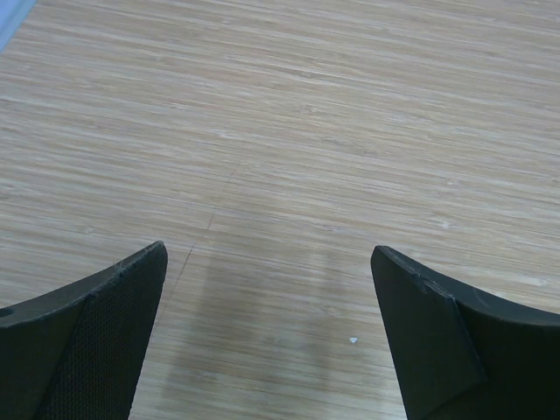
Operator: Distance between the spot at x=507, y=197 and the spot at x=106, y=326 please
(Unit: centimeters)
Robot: 24.9 centimeters
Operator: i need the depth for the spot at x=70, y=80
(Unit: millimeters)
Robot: 250 millimeters
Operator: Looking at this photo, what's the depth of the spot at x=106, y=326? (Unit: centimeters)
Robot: 9.6 centimeters
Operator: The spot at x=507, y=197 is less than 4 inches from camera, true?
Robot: no
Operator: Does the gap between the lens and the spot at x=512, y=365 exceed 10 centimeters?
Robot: no
